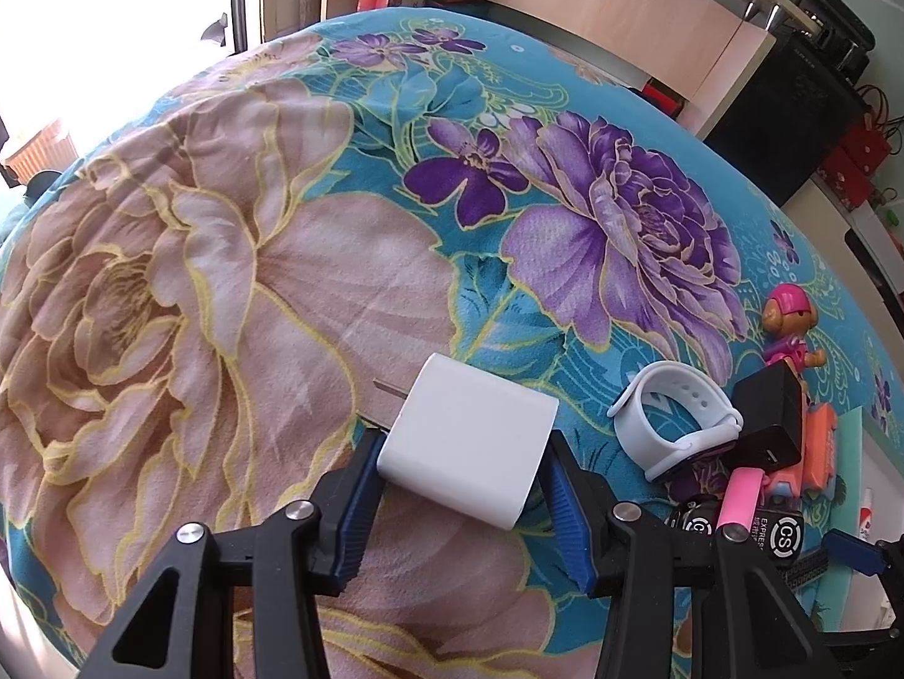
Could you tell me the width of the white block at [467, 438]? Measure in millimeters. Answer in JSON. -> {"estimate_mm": 42}
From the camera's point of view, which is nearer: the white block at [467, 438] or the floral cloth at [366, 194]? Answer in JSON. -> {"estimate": "white block"}
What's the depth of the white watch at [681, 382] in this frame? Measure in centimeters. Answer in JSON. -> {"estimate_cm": 14.9}
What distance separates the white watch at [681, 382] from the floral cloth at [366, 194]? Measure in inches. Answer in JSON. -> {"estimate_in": 6.6}
